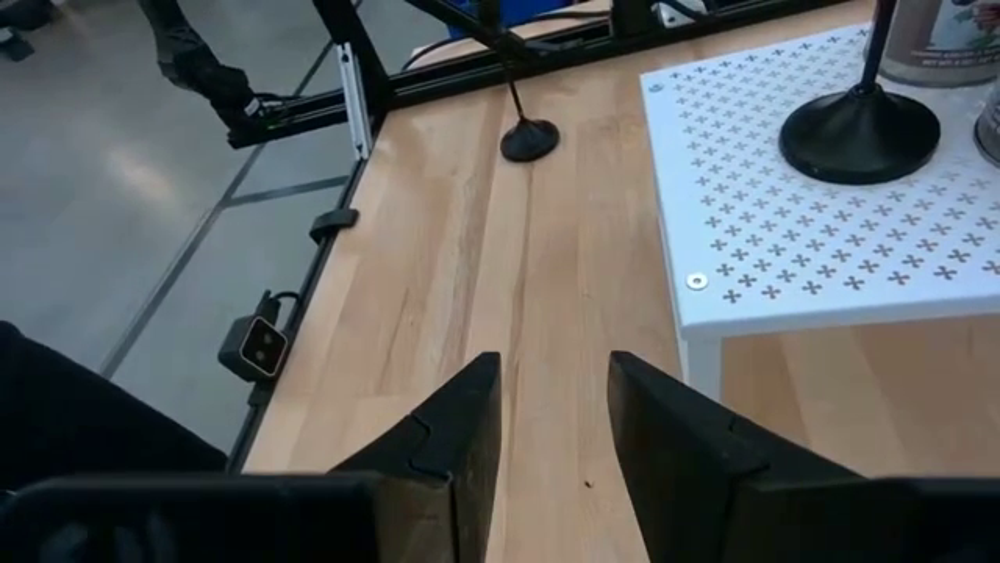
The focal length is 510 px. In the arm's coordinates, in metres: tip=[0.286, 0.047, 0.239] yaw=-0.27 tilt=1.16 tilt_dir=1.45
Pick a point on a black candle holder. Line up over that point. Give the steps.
Black candle holder: at (860, 139)
Spot straight below the gripper: below the picture
Error right in the picture ~ 0.142 m
Error up in the picture ~ 0.160 m
Picture right, in the arm's axes = (cos(yaw), sin(yaw)) = (cos(-0.27), sin(-0.27)) = (0.964, -0.267)
Picture up, in the arm's axes = (-sin(yaw), cos(yaw)) = (0.267, 0.964)
Move = error right * picture right + error up * picture up = 0.142 * (0.964, -0.267) + 0.160 * (0.267, 0.964) = (0.180, 0.116) m
Goal = tip + move = (0.286, 0.047) + (0.180, 0.116) = (0.466, 0.163) m
Length of the move = sqrt(0.180**2 + 0.116**2) = 0.214 m
Already lined up (within 0.02 m)? 0.214 >= 0.02, so no
